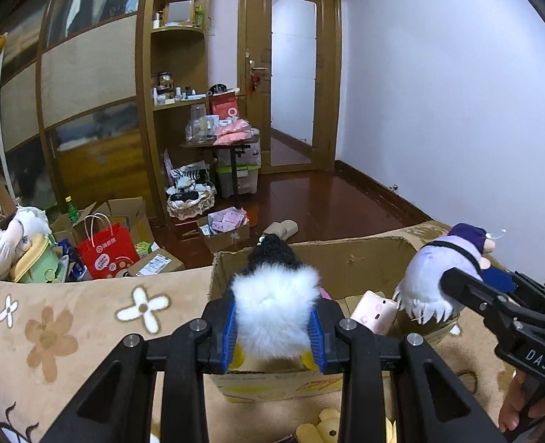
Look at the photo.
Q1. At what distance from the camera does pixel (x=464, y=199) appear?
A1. about 0.928 meters

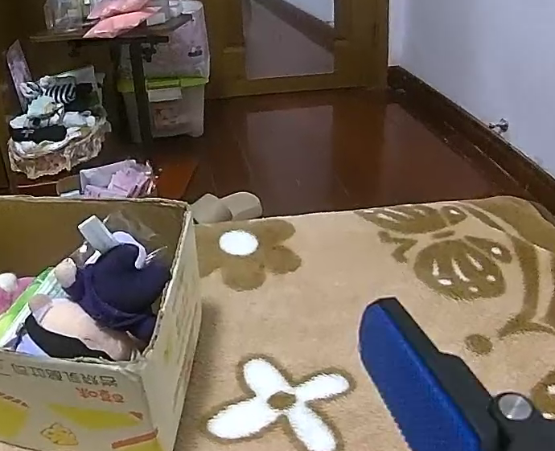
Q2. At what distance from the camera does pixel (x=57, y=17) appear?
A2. about 1.155 meters

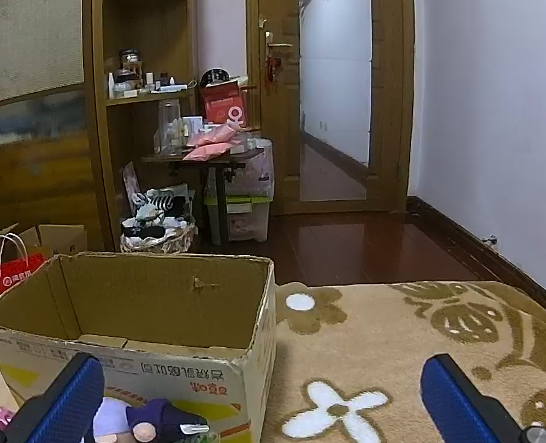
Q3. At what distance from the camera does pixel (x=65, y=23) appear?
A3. about 1.099 meters

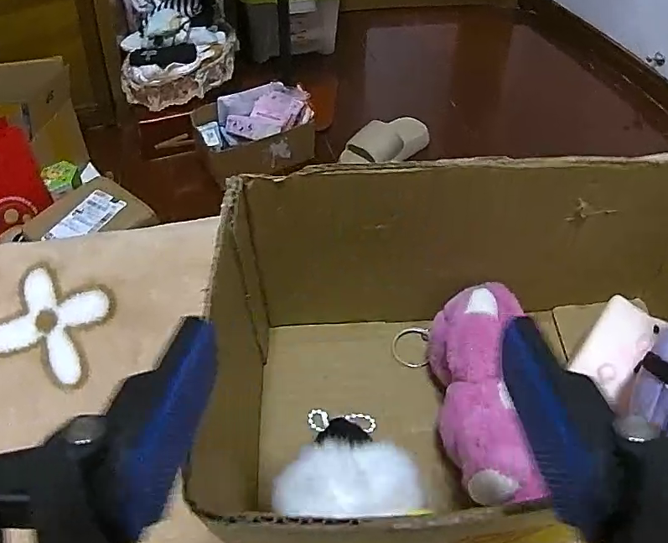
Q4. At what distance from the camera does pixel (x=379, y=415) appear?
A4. about 0.255 meters

